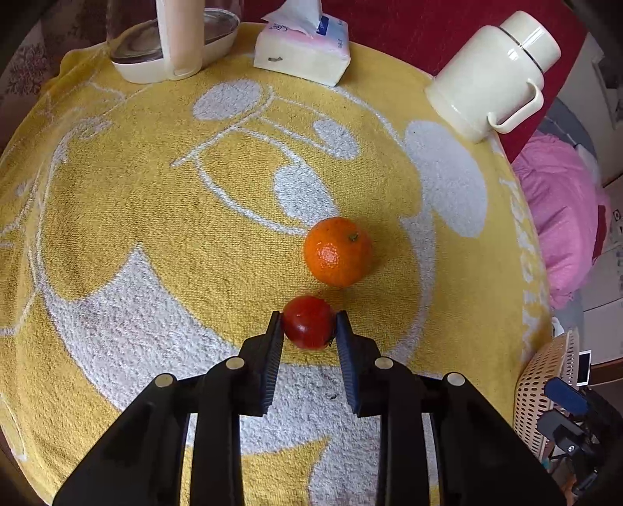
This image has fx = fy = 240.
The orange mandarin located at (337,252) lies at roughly 12.5 cm from the camera.
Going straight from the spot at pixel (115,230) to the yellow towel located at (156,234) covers 3.2 cm.
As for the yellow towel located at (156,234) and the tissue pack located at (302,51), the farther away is the tissue pack.
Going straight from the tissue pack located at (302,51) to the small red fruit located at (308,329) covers 23.8 cm.
